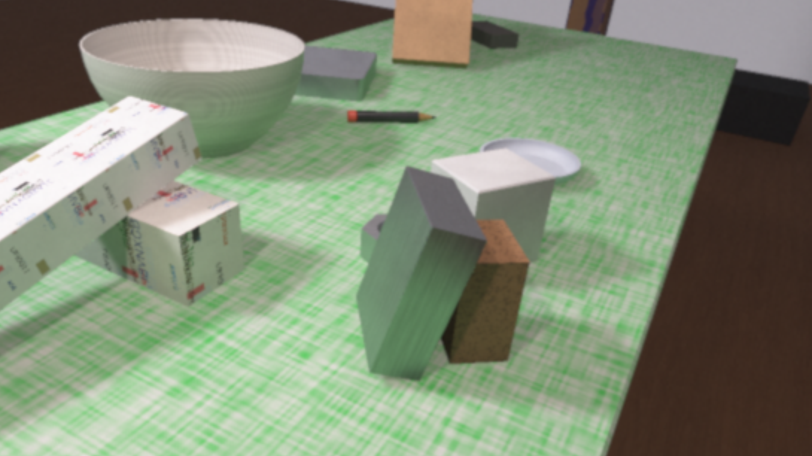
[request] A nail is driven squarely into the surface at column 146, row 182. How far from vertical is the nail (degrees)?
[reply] 90
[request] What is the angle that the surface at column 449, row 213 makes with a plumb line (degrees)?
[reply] 74
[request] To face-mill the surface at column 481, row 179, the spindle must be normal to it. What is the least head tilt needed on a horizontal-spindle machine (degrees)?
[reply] 90
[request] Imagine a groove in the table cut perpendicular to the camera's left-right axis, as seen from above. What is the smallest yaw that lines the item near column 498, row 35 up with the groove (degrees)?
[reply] 28
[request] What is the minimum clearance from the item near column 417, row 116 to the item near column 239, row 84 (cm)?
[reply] 6.7
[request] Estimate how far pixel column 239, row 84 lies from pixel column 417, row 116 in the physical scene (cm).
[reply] 20.7
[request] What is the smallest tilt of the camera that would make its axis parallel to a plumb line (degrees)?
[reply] 61
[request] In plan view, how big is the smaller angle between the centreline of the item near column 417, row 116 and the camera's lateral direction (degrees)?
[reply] 11
